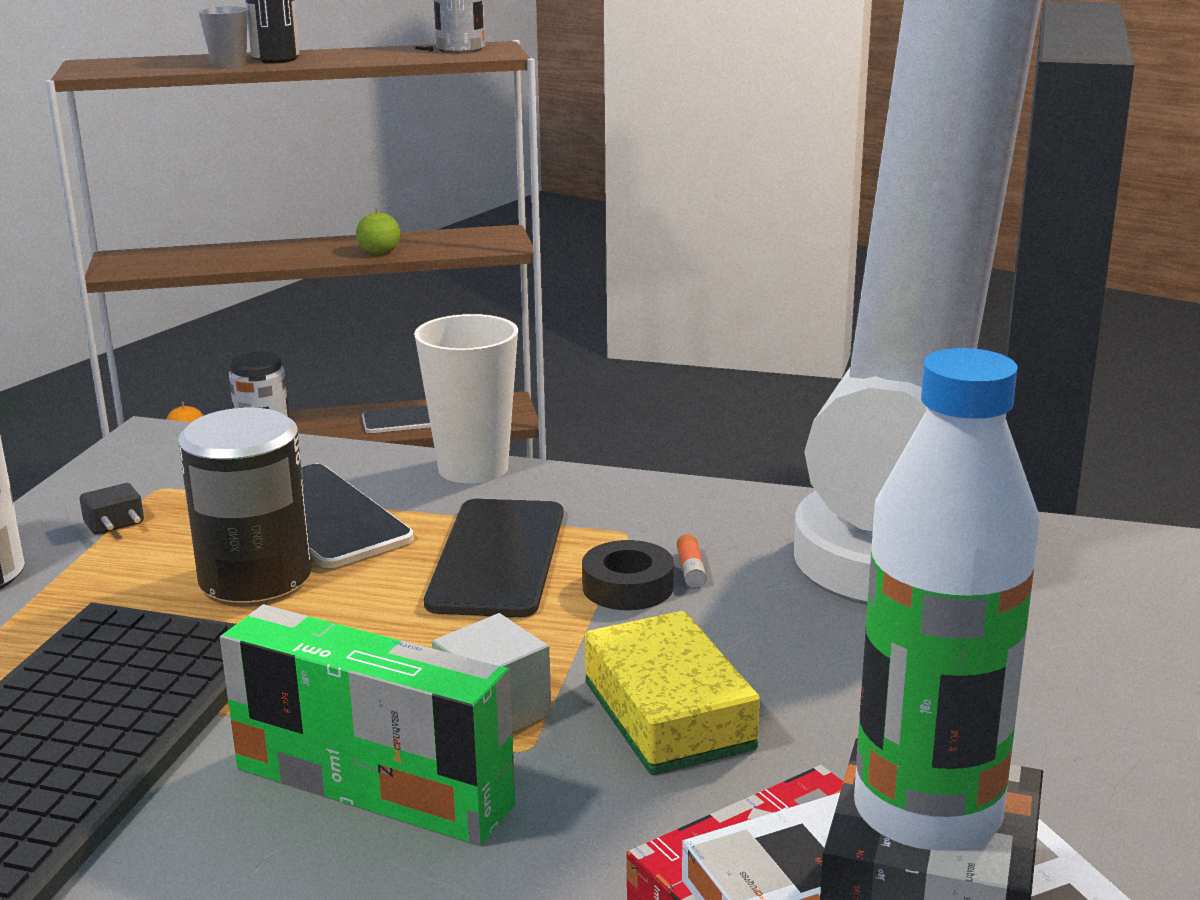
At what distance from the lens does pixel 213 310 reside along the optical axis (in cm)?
393.6

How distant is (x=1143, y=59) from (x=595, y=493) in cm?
314.1

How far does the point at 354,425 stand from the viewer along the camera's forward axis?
97.74 inches

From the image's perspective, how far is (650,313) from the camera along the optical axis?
3520 millimetres

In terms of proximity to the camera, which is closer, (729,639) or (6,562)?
(729,639)

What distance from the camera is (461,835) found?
30.14 inches

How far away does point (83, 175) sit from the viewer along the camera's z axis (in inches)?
91.51

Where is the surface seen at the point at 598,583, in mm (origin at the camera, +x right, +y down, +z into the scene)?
(-1, 85, 971)

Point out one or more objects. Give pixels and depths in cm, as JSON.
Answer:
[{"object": "cup", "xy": [469, 393], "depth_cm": 110.6}, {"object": "box", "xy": [372, 721], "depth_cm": 76.3}]

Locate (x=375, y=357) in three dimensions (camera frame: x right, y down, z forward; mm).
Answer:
(-533, -220, 3627)

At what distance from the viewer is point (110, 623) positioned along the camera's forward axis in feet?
3.058

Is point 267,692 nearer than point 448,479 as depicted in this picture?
Yes

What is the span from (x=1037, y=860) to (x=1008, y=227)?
12.205 ft

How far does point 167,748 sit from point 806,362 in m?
2.762

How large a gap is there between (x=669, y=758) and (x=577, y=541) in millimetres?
270

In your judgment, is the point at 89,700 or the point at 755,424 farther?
the point at 755,424

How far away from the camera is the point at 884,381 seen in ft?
3.065

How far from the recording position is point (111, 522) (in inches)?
42.34
